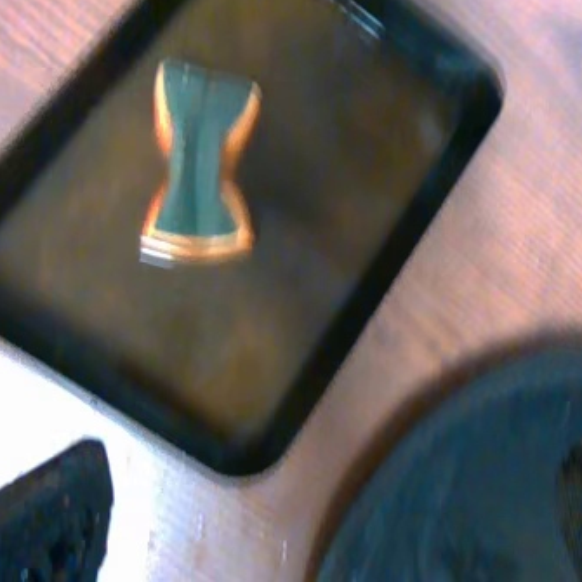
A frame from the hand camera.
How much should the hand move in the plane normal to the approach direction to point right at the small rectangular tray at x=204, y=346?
7.0 cm left; 9.7 cm down
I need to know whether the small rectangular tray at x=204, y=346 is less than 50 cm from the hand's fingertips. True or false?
true
